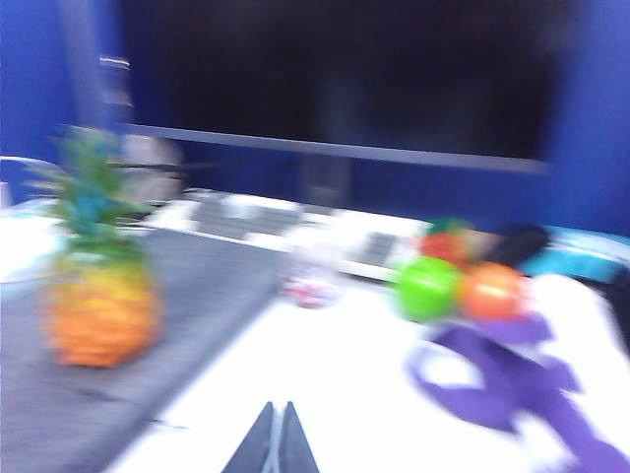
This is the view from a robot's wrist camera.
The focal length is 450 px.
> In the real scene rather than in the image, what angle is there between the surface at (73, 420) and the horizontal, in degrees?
4
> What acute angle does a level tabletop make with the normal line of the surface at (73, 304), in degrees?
13
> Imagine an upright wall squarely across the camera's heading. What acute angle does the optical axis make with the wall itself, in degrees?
66
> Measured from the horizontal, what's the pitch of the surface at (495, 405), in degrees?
65
